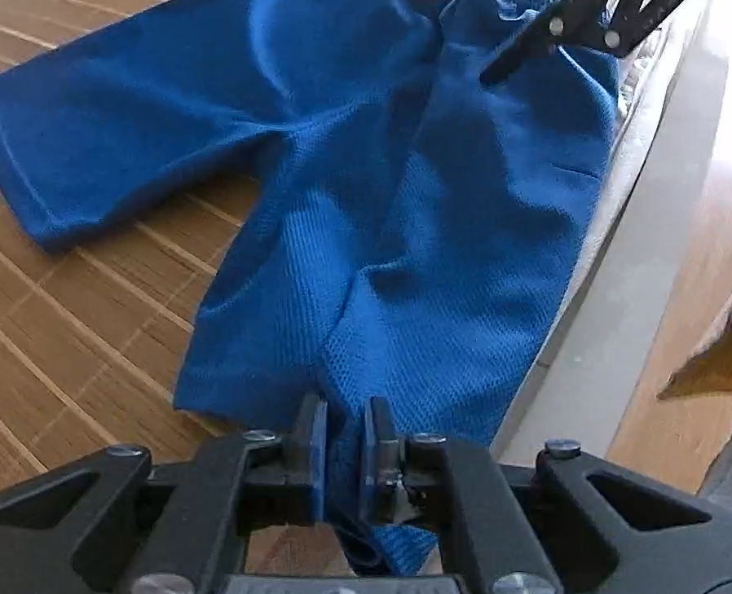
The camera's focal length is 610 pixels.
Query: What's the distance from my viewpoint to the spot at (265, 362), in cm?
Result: Approximately 21.6 centimetres
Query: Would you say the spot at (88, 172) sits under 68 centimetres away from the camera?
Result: Yes
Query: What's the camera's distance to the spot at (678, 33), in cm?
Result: Approximately 38.5 centimetres
